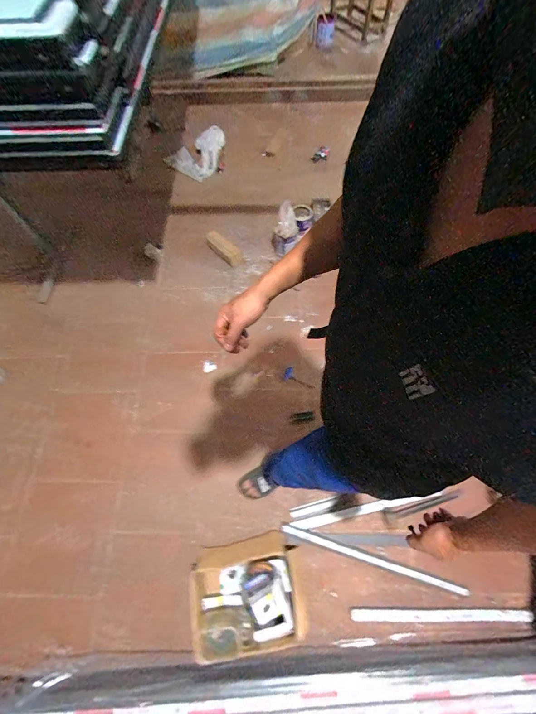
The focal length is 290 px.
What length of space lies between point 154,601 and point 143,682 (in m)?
0.206

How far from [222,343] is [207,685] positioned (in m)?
1.122

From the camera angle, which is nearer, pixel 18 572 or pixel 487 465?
pixel 487 465

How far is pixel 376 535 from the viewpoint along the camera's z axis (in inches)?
45.62

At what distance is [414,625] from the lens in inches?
40.90

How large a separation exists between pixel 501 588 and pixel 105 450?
1.669m

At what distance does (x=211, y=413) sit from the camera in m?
1.450

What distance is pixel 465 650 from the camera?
3.214ft

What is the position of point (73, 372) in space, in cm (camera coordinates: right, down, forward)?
(-93.4, 7.5, 141.3)

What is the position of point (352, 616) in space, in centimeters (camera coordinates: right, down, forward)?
(30.3, 93.2, 105.4)

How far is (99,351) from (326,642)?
1531 millimetres

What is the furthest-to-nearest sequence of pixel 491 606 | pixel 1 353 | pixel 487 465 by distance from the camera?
pixel 1 353
pixel 491 606
pixel 487 465

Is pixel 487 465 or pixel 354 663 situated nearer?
pixel 487 465

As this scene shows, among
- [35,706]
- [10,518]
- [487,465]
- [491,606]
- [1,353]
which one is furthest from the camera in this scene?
[1,353]

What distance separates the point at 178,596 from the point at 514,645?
3.807ft

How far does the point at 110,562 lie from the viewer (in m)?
1.160

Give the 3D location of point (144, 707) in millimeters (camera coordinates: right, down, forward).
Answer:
(-382, 1087, 910)

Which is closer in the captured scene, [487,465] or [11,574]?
[487,465]

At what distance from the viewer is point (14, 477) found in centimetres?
128.8

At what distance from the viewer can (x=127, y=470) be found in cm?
131.6

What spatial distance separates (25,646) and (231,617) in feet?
2.432

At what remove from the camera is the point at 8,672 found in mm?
991

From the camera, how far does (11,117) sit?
0.695 meters
